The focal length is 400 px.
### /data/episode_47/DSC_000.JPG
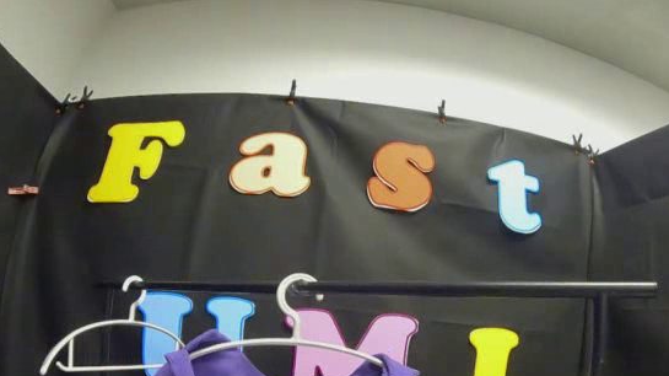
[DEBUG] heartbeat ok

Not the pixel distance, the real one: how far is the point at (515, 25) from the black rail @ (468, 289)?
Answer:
2.19 m
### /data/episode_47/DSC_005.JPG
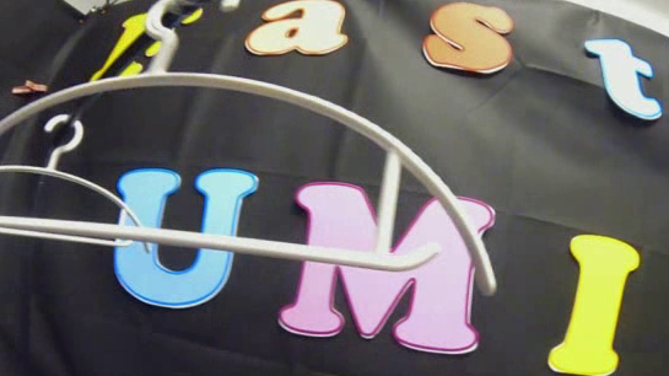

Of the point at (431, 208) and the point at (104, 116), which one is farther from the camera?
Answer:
The point at (104, 116)
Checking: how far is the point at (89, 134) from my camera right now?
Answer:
0.82 m
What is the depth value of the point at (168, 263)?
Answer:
0.69 m
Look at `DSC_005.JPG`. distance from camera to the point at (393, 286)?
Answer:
0.62 m
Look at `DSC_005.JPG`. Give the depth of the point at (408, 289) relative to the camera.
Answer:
0.62 m
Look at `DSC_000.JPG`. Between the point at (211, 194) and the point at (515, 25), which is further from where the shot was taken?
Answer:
The point at (515, 25)
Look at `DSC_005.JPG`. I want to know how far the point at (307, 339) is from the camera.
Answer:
0.62 m
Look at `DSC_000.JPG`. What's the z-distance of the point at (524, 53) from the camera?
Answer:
1.83 m
